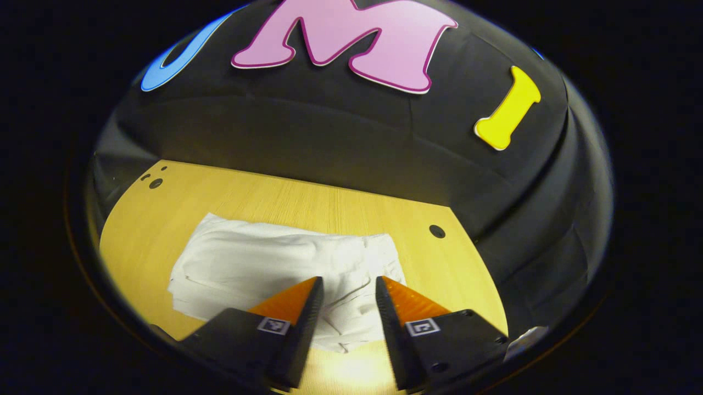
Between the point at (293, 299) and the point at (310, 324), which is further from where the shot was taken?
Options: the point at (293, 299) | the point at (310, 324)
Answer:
the point at (293, 299)
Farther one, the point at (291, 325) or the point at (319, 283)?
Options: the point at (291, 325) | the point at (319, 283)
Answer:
the point at (319, 283)
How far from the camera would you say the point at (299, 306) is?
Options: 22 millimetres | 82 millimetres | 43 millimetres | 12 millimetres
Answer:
82 millimetres
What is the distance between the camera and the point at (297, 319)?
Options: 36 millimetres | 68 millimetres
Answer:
68 millimetres
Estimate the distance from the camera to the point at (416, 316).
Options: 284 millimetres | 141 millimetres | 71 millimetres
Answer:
71 millimetres
